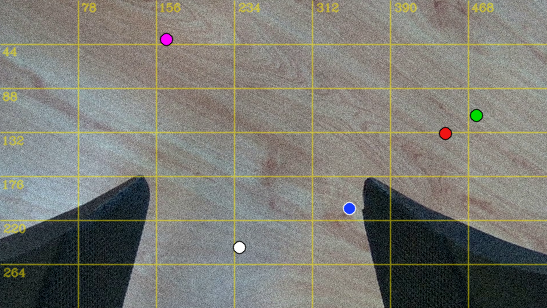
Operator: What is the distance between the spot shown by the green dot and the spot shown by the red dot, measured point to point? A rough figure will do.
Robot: Around 54mm
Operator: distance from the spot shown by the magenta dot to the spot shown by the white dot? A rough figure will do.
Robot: Around 198mm
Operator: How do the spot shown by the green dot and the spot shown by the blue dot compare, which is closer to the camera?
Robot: The spot shown by the blue dot
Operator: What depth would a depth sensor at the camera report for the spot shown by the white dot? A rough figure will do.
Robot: Around 342mm
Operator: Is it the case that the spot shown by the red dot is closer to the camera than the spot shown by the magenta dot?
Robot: Nope
